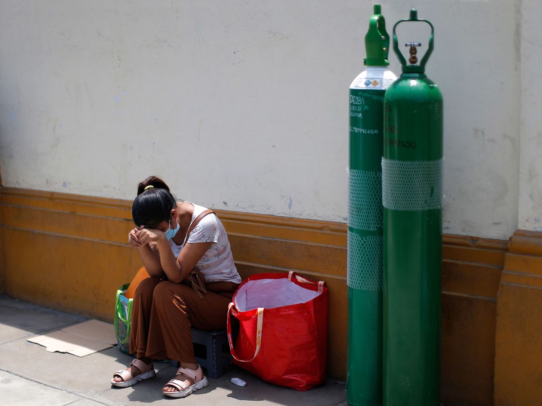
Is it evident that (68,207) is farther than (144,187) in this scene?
Yes

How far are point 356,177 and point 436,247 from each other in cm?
51

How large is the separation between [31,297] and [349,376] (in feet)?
10.5

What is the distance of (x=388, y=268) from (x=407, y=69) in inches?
35.8

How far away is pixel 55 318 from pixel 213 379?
1806mm

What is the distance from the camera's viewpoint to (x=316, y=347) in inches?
141

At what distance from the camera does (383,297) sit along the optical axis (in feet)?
10.4

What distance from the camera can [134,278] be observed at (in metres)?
4.27

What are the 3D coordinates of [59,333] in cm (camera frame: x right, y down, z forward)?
(-151, 94, 471)

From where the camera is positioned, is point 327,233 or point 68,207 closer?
point 327,233

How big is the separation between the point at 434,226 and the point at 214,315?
1.45 metres

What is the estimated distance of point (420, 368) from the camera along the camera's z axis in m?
3.04

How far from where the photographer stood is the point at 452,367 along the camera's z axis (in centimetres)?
336

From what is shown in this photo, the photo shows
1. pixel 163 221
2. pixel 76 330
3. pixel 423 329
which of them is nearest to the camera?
pixel 423 329

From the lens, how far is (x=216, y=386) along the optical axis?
3.74 meters

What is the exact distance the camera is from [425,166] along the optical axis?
9.59ft

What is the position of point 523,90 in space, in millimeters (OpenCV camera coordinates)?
(1141, -508, 2977)

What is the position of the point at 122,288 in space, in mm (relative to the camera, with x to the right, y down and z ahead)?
(-984, 567, 4353)

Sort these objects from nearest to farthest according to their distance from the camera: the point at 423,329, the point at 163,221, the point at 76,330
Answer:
the point at 423,329, the point at 163,221, the point at 76,330

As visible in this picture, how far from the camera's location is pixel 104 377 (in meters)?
3.93

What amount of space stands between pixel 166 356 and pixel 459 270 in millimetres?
1715

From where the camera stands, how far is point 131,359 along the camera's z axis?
4235 mm
